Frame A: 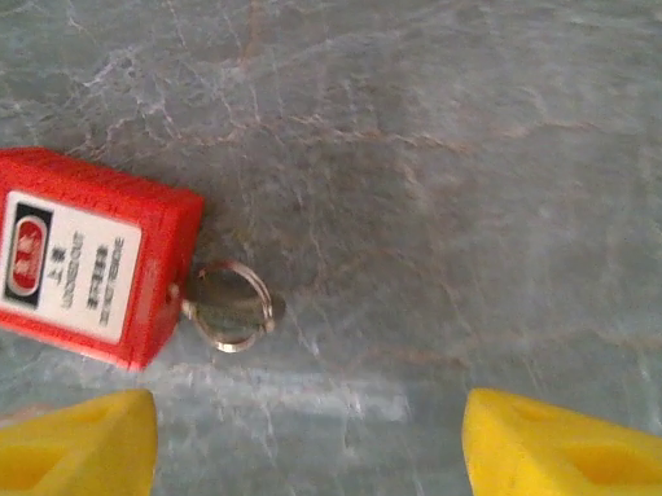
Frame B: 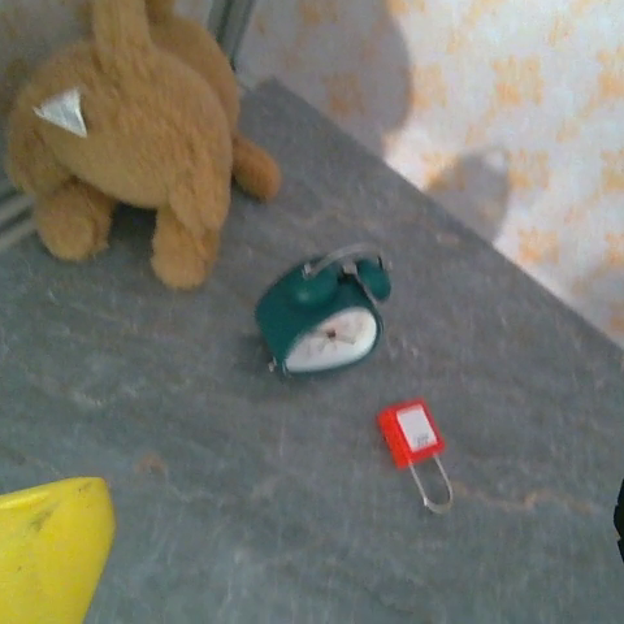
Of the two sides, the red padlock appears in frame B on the right.
